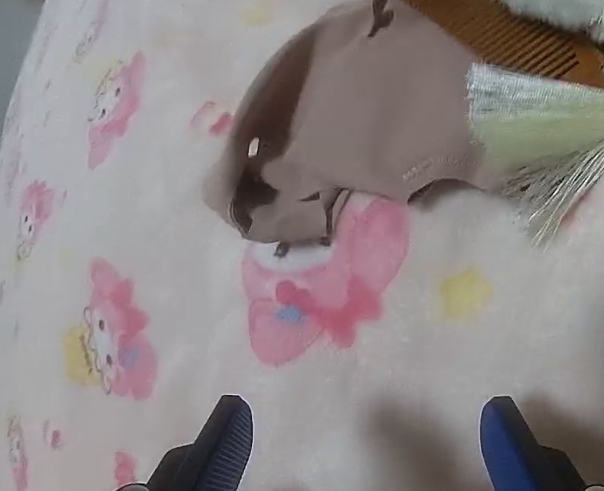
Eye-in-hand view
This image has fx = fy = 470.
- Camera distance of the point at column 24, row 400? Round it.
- 0.39 metres.
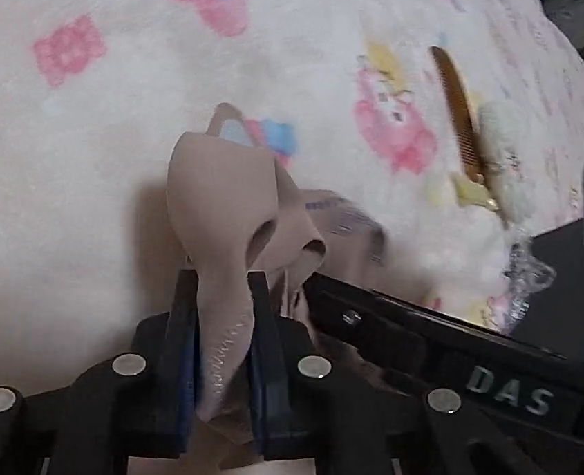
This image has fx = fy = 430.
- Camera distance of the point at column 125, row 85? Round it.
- 0.14 metres.
